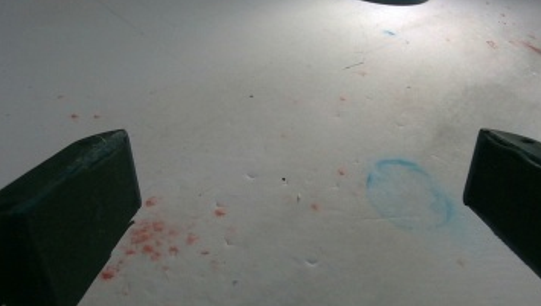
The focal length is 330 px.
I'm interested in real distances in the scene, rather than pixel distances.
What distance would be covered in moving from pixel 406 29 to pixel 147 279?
0.33 m

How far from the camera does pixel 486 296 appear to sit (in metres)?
0.14

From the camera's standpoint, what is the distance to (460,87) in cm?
25.9

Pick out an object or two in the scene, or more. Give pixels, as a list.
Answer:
- faint blue ring stain [410,194]

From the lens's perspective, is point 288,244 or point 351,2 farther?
point 351,2

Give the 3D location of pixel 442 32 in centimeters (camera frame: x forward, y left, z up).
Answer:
(33.6, -17.8, 12.5)

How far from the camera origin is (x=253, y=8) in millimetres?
337

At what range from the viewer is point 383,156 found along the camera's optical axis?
0.19 meters

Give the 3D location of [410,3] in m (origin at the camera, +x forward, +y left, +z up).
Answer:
(0.390, -0.167, 0.178)

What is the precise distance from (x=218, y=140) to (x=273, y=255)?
0.08 meters

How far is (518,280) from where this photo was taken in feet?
0.46

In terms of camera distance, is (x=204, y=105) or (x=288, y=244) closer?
(x=288, y=244)

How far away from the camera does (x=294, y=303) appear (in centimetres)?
12.8

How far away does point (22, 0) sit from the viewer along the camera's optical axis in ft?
1.00

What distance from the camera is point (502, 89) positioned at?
26.2 centimetres

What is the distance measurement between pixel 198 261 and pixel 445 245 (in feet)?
0.37

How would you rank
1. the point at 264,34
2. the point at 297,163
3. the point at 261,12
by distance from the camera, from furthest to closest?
the point at 261,12
the point at 264,34
the point at 297,163

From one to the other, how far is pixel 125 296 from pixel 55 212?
8.4 centimetres
